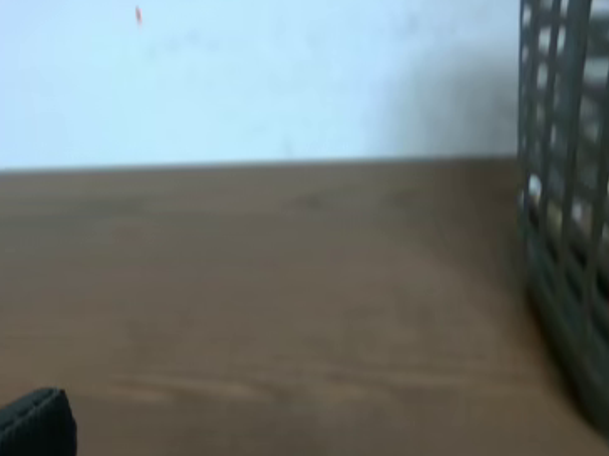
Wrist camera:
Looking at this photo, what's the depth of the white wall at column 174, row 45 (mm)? 571 millimetres
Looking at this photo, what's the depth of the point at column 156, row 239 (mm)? 498 millimetres
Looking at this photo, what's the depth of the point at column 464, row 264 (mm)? 436 millimetres
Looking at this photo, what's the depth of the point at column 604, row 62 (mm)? 216 millimetres
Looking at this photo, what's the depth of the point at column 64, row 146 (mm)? 636 millimetres
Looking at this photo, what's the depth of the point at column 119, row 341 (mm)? 381 millimetres
